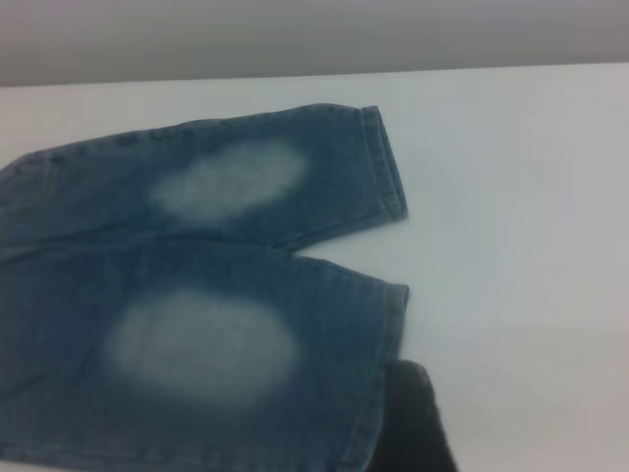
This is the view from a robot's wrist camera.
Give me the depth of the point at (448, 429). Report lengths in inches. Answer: 17.2 inches
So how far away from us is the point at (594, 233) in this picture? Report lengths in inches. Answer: 21.1 inches
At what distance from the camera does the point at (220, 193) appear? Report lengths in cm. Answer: 62.5 centimetres
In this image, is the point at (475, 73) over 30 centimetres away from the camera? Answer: Yes
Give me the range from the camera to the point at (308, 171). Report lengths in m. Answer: 0.630 metres
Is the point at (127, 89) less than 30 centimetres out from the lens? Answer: No
